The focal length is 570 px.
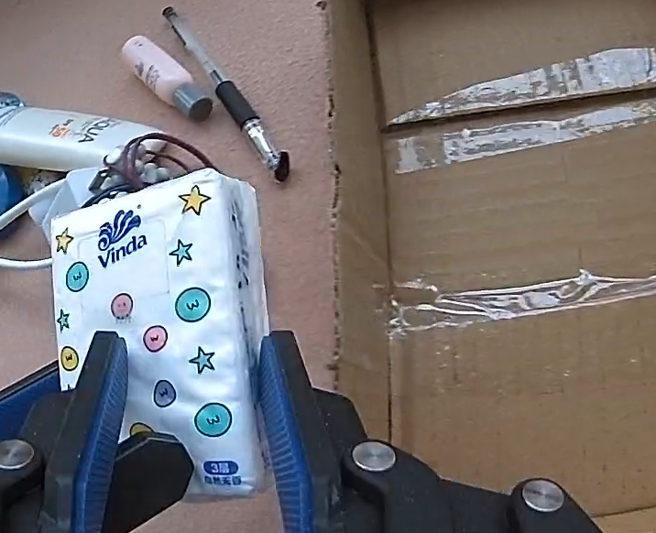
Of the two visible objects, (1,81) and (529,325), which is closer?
(529,325)

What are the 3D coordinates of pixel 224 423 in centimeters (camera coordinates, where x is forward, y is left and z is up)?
(11.2, 2.0, -3.3)

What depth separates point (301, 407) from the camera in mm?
96

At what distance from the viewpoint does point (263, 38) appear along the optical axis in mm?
286

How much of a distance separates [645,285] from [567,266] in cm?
3.4

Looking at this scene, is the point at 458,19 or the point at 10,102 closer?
the point at 458,19

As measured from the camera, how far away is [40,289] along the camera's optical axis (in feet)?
0.930

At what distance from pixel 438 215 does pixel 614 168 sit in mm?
78

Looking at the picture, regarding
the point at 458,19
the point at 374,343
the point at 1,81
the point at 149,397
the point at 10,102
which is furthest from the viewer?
the point at 1,81

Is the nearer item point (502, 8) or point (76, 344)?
point (76, 344)

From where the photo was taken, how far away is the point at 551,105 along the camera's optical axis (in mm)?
224

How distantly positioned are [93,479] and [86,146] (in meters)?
0.226

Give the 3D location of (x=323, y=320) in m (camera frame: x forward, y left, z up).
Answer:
(0.234, 0.001, -0.022)

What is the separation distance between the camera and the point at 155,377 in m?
0.116

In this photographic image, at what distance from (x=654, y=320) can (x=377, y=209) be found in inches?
4.68

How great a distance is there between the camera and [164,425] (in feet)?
0.377

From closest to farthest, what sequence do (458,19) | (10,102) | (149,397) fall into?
(149,397), (458,19), (10,102)

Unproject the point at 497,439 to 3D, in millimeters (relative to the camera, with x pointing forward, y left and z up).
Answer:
(196, -65, -63)

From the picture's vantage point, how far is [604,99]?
0.218 meters

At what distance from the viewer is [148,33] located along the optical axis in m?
0.315

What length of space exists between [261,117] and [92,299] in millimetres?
171

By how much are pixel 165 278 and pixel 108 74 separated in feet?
0.828

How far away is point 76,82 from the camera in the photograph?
32.4cm
